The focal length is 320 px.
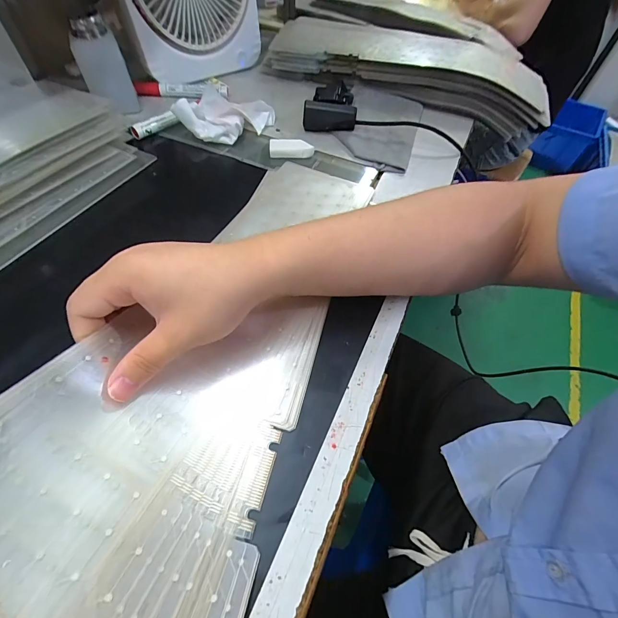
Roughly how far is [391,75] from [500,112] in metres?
0.171

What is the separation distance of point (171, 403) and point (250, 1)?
583mm

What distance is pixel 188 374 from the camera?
0.226 m

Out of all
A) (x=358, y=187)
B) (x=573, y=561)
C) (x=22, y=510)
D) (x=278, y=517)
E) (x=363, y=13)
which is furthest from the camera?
(x=363, y=13)

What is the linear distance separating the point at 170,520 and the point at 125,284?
0.437 ft

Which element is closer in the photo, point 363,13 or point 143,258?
point 143,258

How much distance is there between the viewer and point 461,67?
0.446 m

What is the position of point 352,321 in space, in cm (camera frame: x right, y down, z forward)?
(3.6, 1.1, 26.6)

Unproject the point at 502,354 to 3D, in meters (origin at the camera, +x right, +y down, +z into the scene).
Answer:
(0.769, 0.182, 1.265)

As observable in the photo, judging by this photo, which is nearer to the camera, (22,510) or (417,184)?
(22,510)

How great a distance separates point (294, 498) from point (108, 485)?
104 mm

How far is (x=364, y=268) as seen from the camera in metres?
0.233

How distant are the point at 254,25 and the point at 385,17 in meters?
0.257

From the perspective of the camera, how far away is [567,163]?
2.096 meters

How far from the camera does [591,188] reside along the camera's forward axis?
227 millimetres

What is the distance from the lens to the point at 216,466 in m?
0.195

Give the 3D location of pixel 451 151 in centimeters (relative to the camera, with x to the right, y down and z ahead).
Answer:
(19.0, -21.1, 42.6)

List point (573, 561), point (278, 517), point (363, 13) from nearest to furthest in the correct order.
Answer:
point (278, 517) < point (573, 561) < point (363, 13)

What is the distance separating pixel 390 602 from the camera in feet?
1.092

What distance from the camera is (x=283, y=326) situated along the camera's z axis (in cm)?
25.5

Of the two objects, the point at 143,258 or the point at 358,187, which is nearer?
the point at 143,258

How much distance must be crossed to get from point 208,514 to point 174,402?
0.070m

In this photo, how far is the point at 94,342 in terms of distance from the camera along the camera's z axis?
19.9cm
